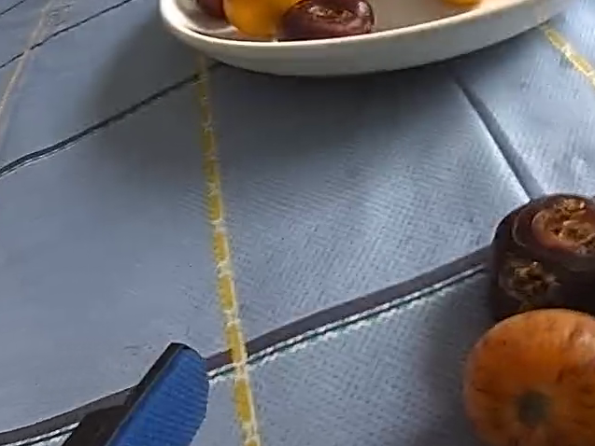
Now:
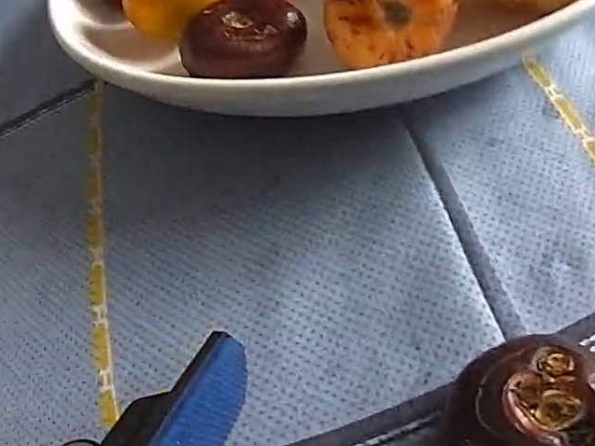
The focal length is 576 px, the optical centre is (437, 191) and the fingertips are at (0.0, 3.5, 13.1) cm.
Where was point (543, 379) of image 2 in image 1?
[561, 213]
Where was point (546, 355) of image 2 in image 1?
[563, 201]
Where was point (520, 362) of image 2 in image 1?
[543, 206]
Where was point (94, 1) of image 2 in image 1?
[197, 14]
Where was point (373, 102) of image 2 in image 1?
[430, 56]
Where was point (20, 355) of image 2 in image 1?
[146, 263]
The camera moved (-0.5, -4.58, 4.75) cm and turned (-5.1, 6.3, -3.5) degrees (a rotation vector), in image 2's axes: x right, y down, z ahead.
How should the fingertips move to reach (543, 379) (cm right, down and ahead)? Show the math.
Same point in image 1: (561, 213)
Lens distortion: small
Corrected for the turn = (561, 213) rotated by (5.1, -6.3, 3.5) degrees = (496, 167)
Parallax in y = 167 - 379 = -212 px
Pixels from centre = 167 - 191 = -24 px
Depth = (focal length * move down - pixels from centre * move ahead) / parallax = (576 * (-4.58) - (-24) * 4.75) / (-212) = (-2638.08 - (-114)) / (-212) = -2524.08 / (-212) = 11.9 cm
Right of the camera ≈ 2.3 cm
Down from the camera ≈ 4.1 cm
Offset = (right, down, depth) - fingertips = (2.3, 4.1, 11.9) - (0.0, 3.5, 13.1) = (2.3, 0.6, -1.2) cm
Would closing now pinch that exact spot? maybe
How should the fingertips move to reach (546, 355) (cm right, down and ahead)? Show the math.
Same point in image 1: (563, 201)
Lens distortion: small
Corrected for the turn = (563, 201) rotated by (5.1, -6.3, 3.5) degrees = (499, 156)
Parallax in y = 156 - 355 = -199 px
Pixels from centre = 156 - 191 = -35 px
Depth = (focal length * move down - pixels from centre * move ahead) / parallax = (576 * (-4.58) - (-35) * 4.75) / (-199) = (-2638.08 - (-166.25)) / (-199) = -2471.83 / (-199) = 12.4 cm
Right of the camera ≈ 2.5 cm
Down from the camera ≈ 3.7 cm
Offset = (right, down, depth) - fingertips = (2.5, 3.7, 12.4) - (0.0, 3.5, 13.1) = (2.5, 0.2, -0.7) cm
Would closing now pinch that exact spot? maybe
